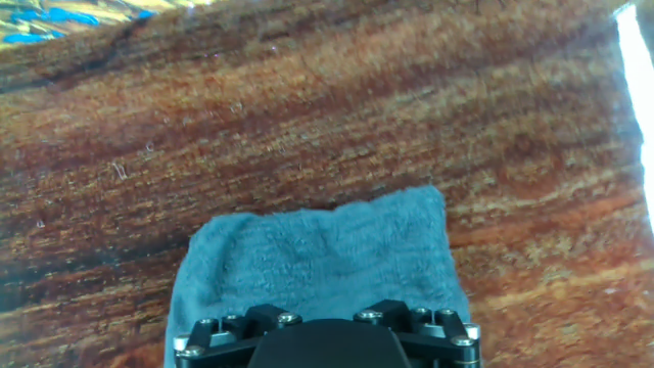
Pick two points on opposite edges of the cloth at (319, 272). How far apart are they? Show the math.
Physical span: about 16.9 cm
Edges: (173, 295), (450, 252)
Span in the image = sqrt((450 - 173)^2 + (295 - 252)^2) = 280 px
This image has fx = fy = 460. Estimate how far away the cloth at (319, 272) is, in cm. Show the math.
Distance = focal length * physical span / span in the image = 460 * 16.9 / 280 = 27.8 cm
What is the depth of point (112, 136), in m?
0.32
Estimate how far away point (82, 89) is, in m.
0.32
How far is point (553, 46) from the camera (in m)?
0.32
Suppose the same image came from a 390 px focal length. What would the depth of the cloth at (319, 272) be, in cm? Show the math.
Distance = focal length * physical span / span in the image = 390 * 16.9 / 280 = 23.5 cm
